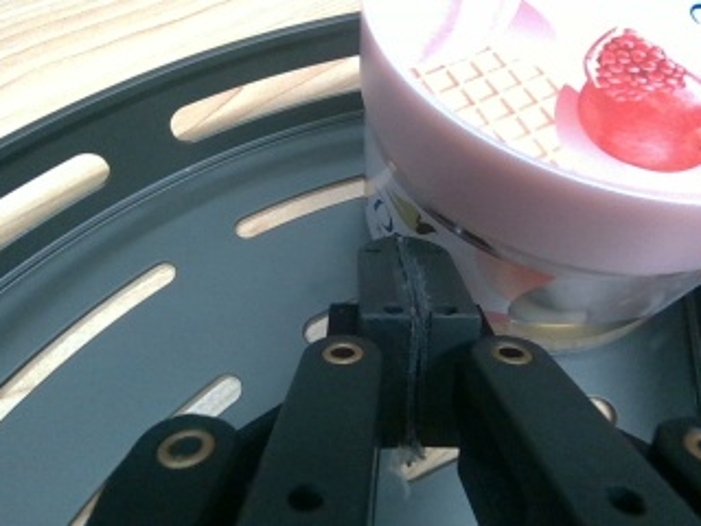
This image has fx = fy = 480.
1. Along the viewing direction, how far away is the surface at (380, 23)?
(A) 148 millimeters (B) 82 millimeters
B
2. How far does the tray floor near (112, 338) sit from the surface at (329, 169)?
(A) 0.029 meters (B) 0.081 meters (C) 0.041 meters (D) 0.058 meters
B
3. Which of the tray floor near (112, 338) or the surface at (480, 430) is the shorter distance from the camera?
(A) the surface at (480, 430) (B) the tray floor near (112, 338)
A
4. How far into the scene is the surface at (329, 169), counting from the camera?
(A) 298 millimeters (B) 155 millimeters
B
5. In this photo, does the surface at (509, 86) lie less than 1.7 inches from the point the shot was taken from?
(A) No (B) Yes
A
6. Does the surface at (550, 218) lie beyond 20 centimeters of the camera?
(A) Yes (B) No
B
